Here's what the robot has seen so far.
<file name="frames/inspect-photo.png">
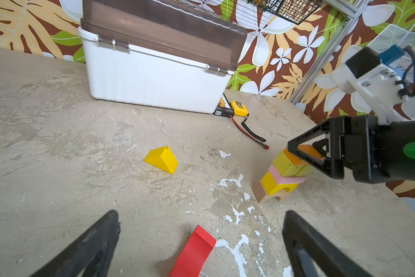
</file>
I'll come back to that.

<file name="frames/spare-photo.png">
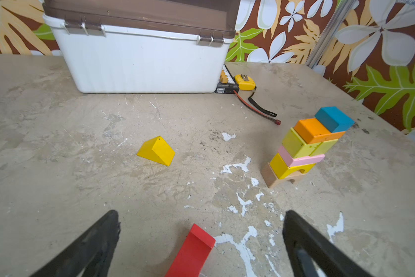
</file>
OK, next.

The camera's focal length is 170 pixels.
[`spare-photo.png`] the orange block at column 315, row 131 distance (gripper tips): 187 mm
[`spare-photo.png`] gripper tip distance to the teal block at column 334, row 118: 211 mm
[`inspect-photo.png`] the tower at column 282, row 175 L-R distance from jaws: 136 mm to the right
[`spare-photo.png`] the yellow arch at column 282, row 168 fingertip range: 197 mm
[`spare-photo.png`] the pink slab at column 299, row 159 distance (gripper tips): 195 mm
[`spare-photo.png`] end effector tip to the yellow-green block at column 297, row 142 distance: 183 mm
